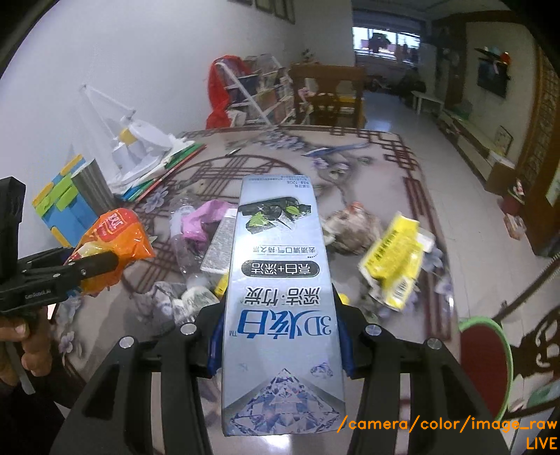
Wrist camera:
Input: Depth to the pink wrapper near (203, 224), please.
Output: 258 millimetres
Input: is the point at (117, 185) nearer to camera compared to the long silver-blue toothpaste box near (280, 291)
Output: No
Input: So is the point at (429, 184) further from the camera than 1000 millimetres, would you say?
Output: Yes
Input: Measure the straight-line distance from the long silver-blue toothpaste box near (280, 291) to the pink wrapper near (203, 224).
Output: 196 millimetres
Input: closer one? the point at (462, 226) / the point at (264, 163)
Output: The point at (264, 163)
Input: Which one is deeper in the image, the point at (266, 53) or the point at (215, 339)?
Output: The point at (266, 53)
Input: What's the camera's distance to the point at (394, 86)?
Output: 3544 millimetres
